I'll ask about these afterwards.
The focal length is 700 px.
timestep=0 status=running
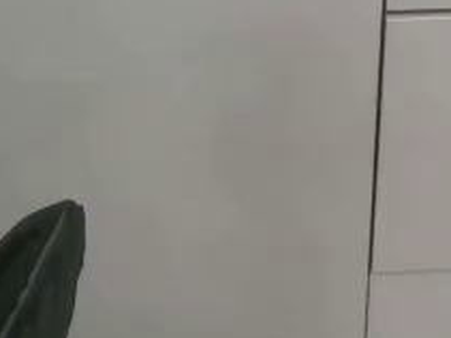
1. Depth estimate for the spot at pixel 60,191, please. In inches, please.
22.5 in.
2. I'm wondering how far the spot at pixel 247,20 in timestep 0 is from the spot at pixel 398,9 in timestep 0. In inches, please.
3.8 in.
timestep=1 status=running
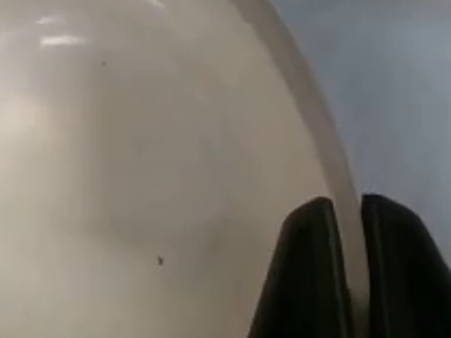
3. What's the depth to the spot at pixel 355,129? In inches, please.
25.1 in.
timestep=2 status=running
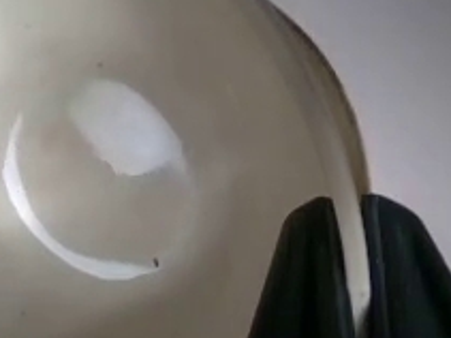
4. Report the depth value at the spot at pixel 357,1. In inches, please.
7.9 in.
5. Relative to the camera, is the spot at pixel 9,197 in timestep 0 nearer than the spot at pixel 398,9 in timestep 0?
No.
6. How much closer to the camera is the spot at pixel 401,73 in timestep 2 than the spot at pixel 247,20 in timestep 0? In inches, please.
10.5 in.
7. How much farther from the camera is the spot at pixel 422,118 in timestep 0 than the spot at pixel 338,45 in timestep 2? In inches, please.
11.2 in.
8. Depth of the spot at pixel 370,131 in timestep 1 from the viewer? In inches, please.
25.0 in.
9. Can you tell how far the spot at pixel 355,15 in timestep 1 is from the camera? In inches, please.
25.4 in.
